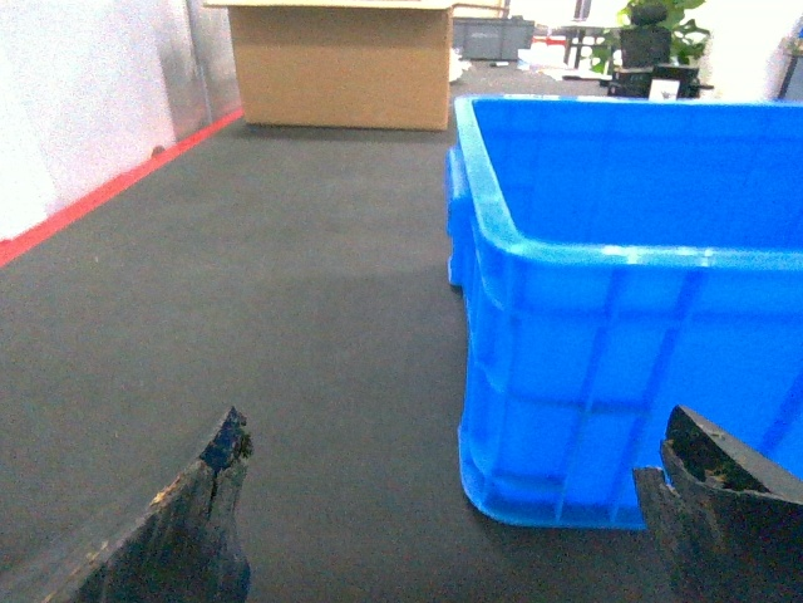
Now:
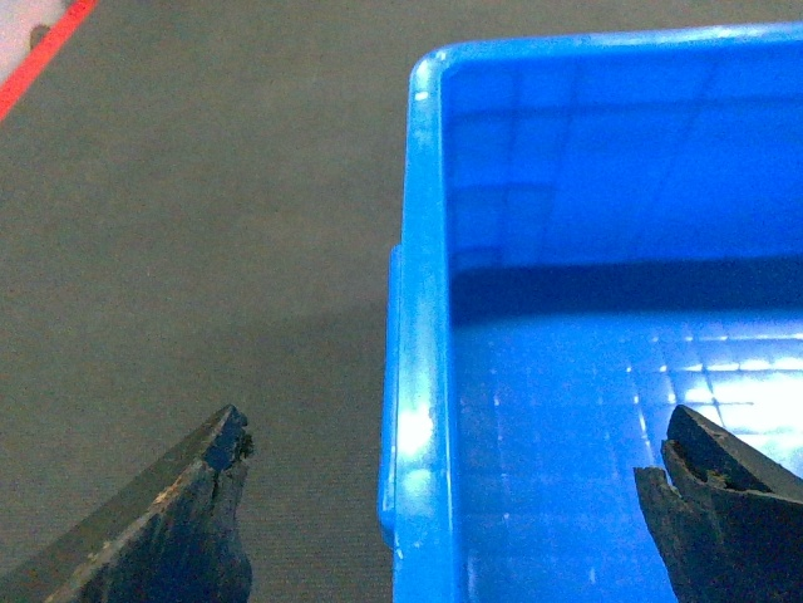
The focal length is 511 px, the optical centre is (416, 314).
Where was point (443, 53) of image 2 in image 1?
[470, 96]
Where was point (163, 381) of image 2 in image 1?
[257, 298]
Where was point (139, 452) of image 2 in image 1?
[241, 328]
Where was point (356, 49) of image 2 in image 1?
[391, 169]
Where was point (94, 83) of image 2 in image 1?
[199, 173]
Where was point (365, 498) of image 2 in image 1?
[407, 352]
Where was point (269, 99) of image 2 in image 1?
[329, 186]
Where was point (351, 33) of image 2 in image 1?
[387, 162]
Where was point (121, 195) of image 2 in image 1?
[221, 220]
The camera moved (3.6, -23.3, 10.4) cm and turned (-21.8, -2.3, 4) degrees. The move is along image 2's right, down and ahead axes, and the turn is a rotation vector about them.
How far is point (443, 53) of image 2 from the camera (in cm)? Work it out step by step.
Same point in image 1: (470, 96)
Lens distortion: small
With the camera's turn undone = (470, 96) rotated by (21.8, 2.3, -4) degrees = (482, -203)
Shift in y = -203 - 53 = -256 px
Pixels from centre = -203 - 314 = -517 px
Depth = (focal length * move down - pixels from centre * move ahead) / shift = (511 * (-23.3) - (-517) * 10.4) / (-256) = (-11906.3 - (-5376.8)) / (-256) = -6529.5 / (-256) = 25.5 cm
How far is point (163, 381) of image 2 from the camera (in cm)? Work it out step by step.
Same point in image 1: (257, 298)
Lens distortion: small
With the camera's turn undone = (257, 298) rotated by (21.8, 2.3, -4) degrees = (259, 104)
Shift in y = 104 - 381 = -277 px
Pixels from centre = 104 - 314 = -210 px
Depth = (focal length * move down - pixels from centre * move ahead) / shift = (511 * (-23.3) - (-210) * 10.4) / (-277) = (-11906.3 - (-2184)) / (-277) = -9722.3 / (-277) = 35.1 cm
